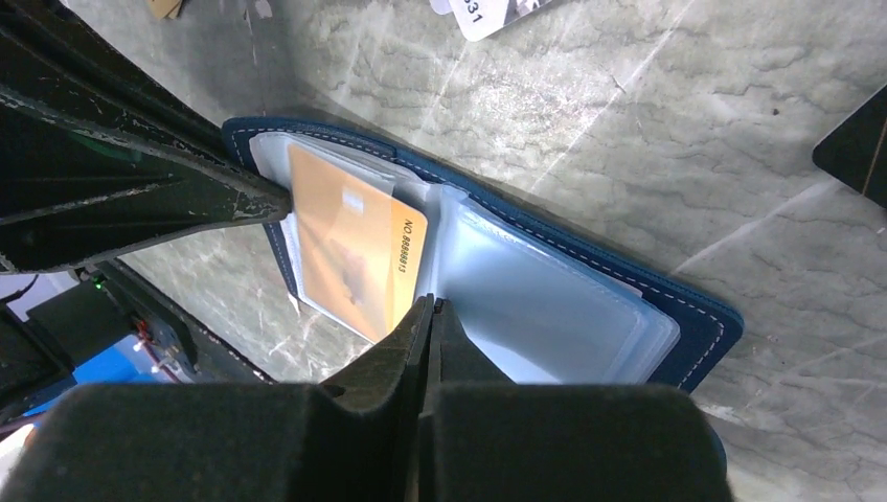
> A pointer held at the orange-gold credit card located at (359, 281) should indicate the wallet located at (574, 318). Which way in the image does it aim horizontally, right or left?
Right.
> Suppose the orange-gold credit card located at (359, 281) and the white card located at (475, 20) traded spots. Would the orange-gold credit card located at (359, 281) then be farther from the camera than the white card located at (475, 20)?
No.
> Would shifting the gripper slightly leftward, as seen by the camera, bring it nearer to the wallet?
No.
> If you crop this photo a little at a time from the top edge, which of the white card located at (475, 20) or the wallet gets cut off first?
The white card.
